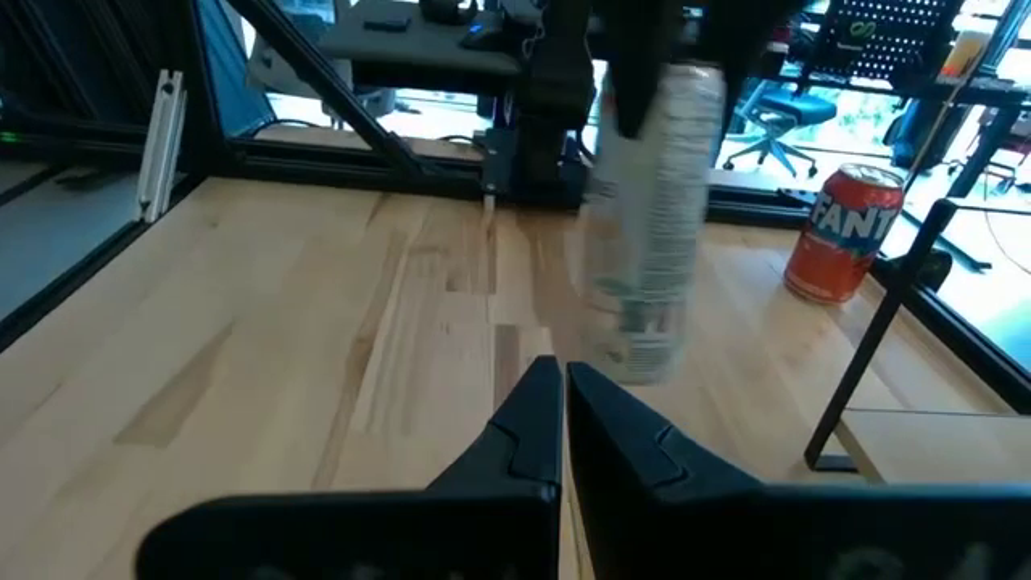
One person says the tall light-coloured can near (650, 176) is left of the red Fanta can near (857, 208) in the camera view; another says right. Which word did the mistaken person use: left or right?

Right

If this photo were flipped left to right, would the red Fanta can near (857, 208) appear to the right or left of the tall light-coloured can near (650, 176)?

Left

